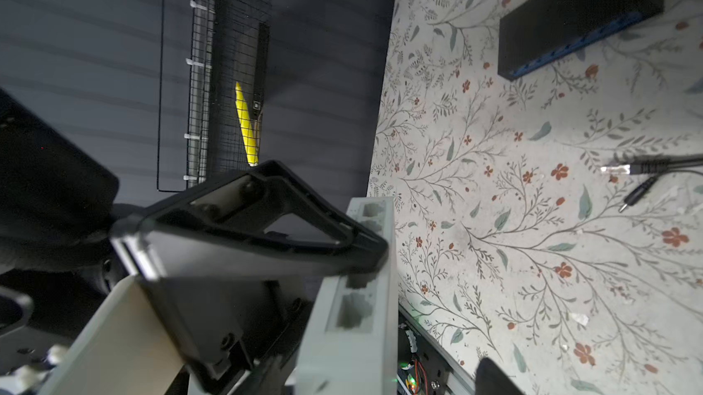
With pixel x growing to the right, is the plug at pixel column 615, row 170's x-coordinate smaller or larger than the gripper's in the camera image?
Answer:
larger
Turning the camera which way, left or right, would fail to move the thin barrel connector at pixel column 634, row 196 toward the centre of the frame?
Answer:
left
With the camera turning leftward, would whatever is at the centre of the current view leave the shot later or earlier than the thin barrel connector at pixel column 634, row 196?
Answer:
later
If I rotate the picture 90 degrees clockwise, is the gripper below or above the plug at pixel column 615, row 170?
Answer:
above
